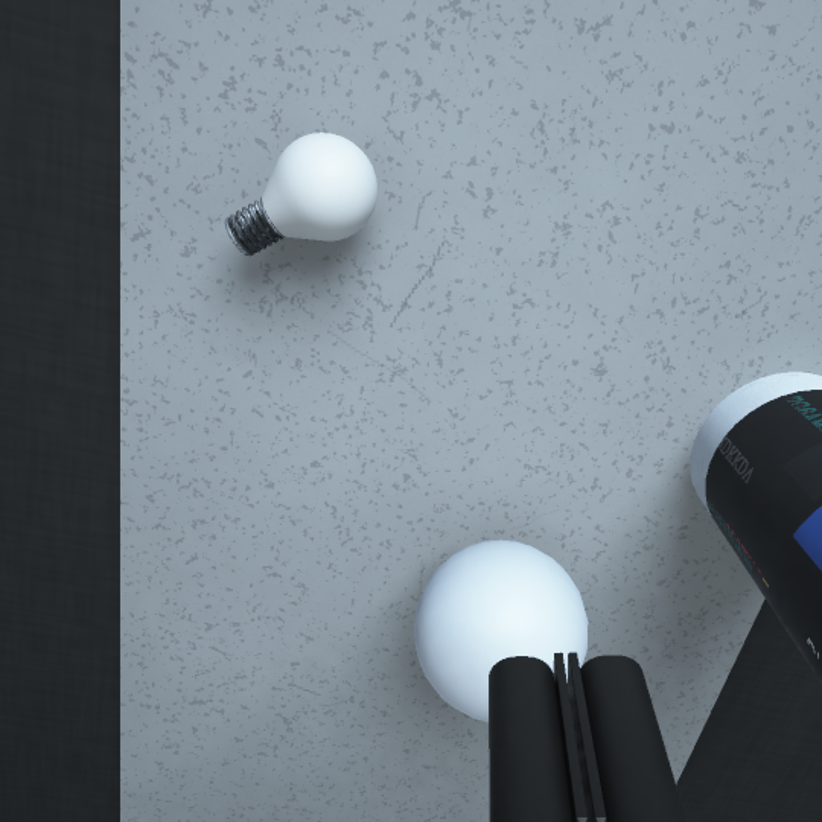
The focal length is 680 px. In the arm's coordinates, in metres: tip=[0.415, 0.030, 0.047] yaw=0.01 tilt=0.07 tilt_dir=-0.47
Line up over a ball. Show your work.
Ball: pixel (495, 618)
Going straight down, the gripper lands at: (513, 440)
Gap right in the image ≈ -0.010 m
Gap up in the image ≈ -0.033 m
Image right, in the arm's axes = (cos(yaw), sin(yaw)) = (cos(0.01), sin(0.01)) = (1.000, 0.010)
Image up, in the arm's axes = (-sin(yaw), cos(yaw)) = (-0.010, 1.000)
Move = gap right * image right + gap up * image up = -0.010 * (1.000, 0.010) + (-0.033) * (-0.010, 1.000) = (-0.010, -0.033) m
Target = tip + move = (0.415, 0.030) + (-0.010, -0.033) = (0.405, -0.003) m
Length of the move = sqrt((-0.010)^2 + (-0.033)^2) = 0.034 m
Lined up already (within 0.02 m)? 0.034 >= 0.02, so no
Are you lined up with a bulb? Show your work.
Bulb: pixel (309, 195)
Going straight down, the gripper lands at: (513, 440)
Gap right in the image ≈ -0.052 m
Gap up in the image ≈ 0.085 m
Image right, in the arm's axes = (cos(yaw), sin(yaw)) = (cos(0.01), sin(0.01)) = (1.000, 0.010)
Image up, in the arm's axes = (-sin(yaw), cos(yaw)) = (-0.010, 1.000)
Move = gap right * image right + gap up * image up = -0.052 * (1.000, 0.010) + 0.085 * (-0.010, 1.000) = (-0.053, 0.084) m
Target = tip + move = (0.415, 0.030) + (-0.053, 0.084) = (0.362, 0.114) m
Length of the move = sqrt((-0.053)^2 + 0.084^2) = 0.099 m
Lined up (within 0.02 m)? 0.099 >= 0.02, so no
